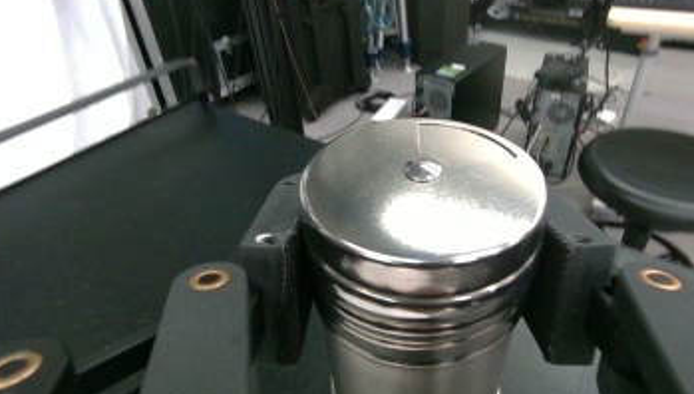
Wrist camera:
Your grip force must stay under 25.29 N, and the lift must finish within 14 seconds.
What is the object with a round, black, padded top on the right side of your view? It is a stool.
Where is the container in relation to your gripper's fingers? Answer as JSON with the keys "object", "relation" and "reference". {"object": "container", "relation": "between", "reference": "gripper fingers"}
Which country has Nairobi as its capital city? Nairobi is the capital of Kenya.
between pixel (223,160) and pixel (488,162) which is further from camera Pixel (223,160) is the farther one.
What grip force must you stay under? 25.29 N
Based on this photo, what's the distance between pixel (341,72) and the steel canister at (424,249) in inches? Straight line: 81.2in.
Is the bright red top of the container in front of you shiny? It's shiny, but silver, not red.
